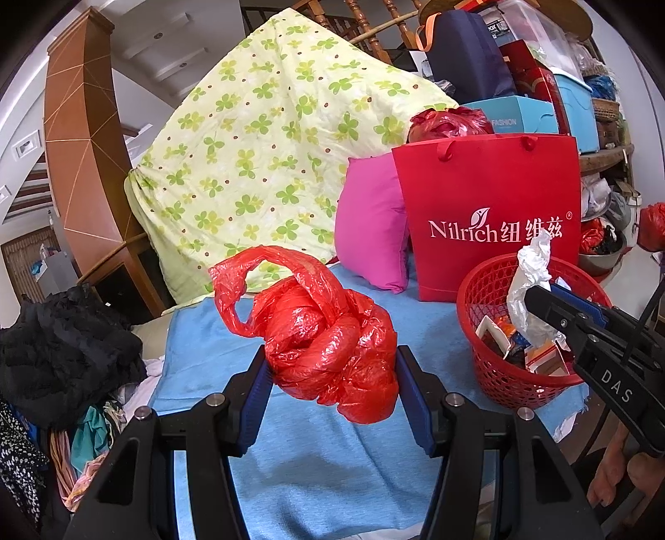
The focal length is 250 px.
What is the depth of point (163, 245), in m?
1.056
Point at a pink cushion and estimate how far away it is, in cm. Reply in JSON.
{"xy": [370, 220], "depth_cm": 63.6}
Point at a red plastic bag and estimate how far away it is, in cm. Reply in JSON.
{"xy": [331, 344], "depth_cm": 9.6}
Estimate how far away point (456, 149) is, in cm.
31.0
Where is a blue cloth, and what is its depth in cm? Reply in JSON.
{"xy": [317, 475], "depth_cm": 27.5}
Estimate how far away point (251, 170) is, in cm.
107.2
